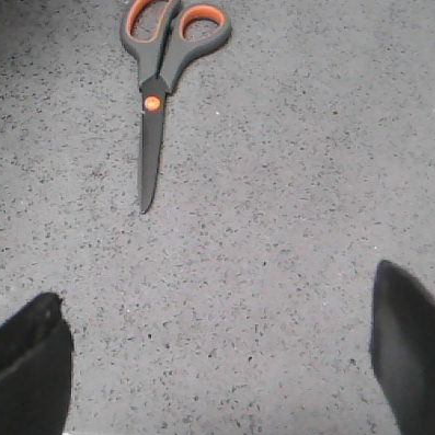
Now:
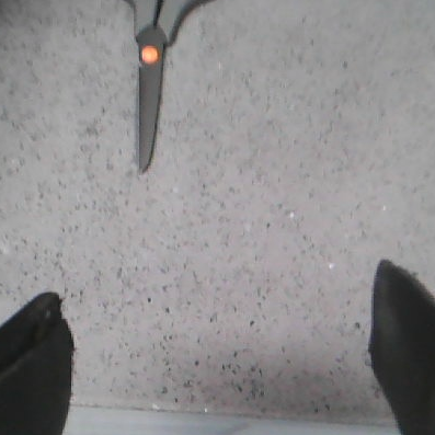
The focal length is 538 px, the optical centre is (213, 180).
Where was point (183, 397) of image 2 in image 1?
[183, 432]
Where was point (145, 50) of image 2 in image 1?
[148, 100]
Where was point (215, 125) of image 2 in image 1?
[213, 169]
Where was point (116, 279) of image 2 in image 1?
[118, 316]
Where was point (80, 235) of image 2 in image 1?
[84, 272]
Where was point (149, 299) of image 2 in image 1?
[150, 335]
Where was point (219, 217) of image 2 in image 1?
[218, 256]
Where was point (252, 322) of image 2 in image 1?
[250, 358]
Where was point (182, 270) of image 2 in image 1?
[182, 306]
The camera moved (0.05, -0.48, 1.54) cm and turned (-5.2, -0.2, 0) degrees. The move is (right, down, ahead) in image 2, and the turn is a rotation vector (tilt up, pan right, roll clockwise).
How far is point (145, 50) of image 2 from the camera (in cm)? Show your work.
Same point in image 1: (148, 100)
Lens distortion: small
With the camera's turn undone = (148, 100) rotated by (5.2, 0.2, 0) degrees = (149, 49)
Disparity in x = 149 - 145 = 4 px, too small to triangulate
Estimated depth ≈ 33.0 cm
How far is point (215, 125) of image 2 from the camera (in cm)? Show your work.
Same point in image 1: (213, 169)
Lens distortion: small
With the camera's turn undone = (213, 169) rotated by (5.2, 0.2, 0) degrees = (215, 120)
Disparity in y = 120 - 125 = -5 px, too small to triangulate
Estimated depth ≈ 31.6 cm
